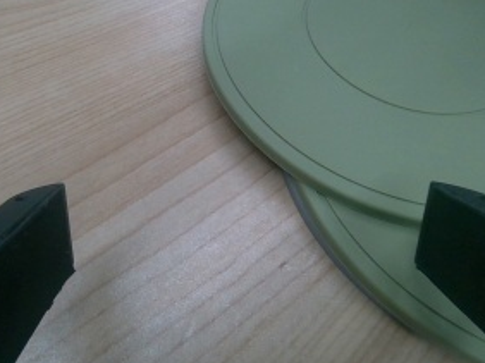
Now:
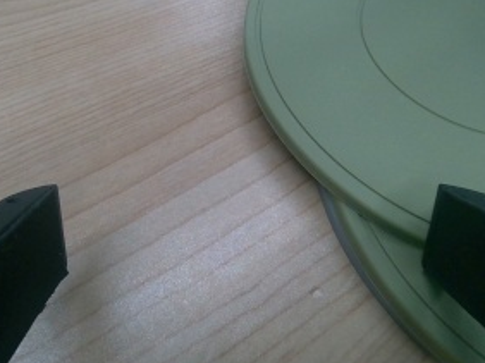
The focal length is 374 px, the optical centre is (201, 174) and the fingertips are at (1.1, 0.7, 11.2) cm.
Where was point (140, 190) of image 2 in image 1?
[120, 186]
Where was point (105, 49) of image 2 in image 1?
[80, 59]
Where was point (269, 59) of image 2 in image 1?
[230, 61]
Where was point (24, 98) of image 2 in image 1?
[6, 109]
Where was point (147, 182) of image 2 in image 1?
[126, 179]
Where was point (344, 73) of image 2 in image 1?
[298, 70]
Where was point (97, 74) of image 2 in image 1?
[74, 83]
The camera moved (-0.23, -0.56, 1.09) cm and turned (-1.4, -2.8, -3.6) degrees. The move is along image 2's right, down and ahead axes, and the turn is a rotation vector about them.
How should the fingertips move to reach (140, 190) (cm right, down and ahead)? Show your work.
Match in image 1: (120, 186)
Lens distortion: small
Without the rotation = (120, 186) rotated by (1.4, 2.8, 3.6) degrees = (139, 172)
Parallax in y = 172 − 190 = -18 px
Pixels from centre = 172 − 174 = -2 px
Depth = (focal length × move down − pixels from centre × move ahead) ÷ parallax = (374 × (-0.56) − (-2) × 1.09) ÷ (-18) = (-209.44 − (-2.18)) ÷ (-18) = -207.26 ÷ (-18) = 11.5 cm
Right of the camera = (x − centre x) × depth ÷ focal length = (140 − 201) × 11.5 ÷ 374 = -1.9 cm
Down from the camera = (y − centre y) × depth ÷ focal length = (190 − 174) × 11.5 ÷ 374 = 0.5 cm
Offset = (right, down, depth) − fingertips = (-1.9, 0.5, 11.5) − (1.1, 0.7, 11.2) = (-3.0, -0.2, 0.3) cm
If I closed now, would that point be between the fingertips? maybe
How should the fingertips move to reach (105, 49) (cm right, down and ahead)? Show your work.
Match in image 1: (80, 59)
Lens distortion: small
Without the rotation = (80, 59) rotated by (1.4, 2.8, 3.6) degrees = (107, 44)
Parallax in y = 44 − 49 = -5 px, too small to triangulate
Depth by eye ≈ 14.5 cm
Right of the camera = (x − centre x) × depth ÷ focal length = (105 − 201) × 14.5 ÷ 374 = -3.7 cm
Down from the camera = (y − centre y) × depth ÷ focal length = (49 − 174) × 14.5 ÷ 374 = -4.8 cm
Offset = (right, down, depth) − fingertips = (-3.7, -4.8, 14.5) − (1.1, 0.7, 11.2) = (-4.8, -5.5, 3.3) cm
If I closed now, would that point be between the fingertips? no
